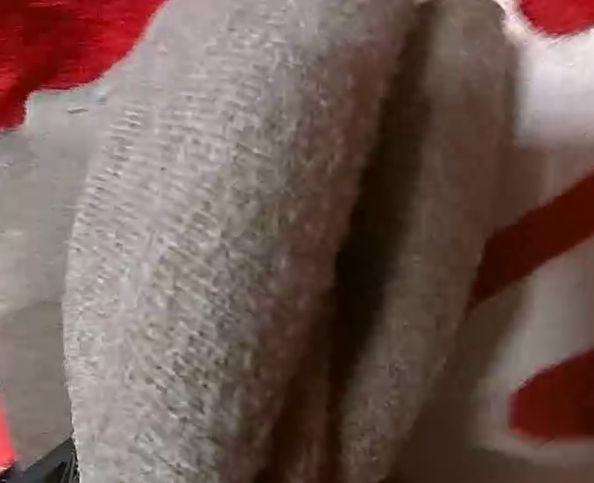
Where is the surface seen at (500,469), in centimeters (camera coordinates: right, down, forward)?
(5.2, 5.2, 11.7)

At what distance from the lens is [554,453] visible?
0.109 m

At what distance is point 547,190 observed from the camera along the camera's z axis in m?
0.113

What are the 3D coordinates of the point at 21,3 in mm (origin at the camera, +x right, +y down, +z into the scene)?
(-115, -112, 203)

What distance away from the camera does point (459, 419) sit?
0.409 ft

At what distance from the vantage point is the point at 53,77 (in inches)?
9.94

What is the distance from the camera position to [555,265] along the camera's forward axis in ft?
0.367

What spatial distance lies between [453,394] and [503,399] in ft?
0.044

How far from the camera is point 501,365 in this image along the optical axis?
119mm

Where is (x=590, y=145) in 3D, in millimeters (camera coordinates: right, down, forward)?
(66, -23, 106)

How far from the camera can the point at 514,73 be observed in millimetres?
118

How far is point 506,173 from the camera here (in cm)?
12.0

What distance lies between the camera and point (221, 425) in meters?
0.065
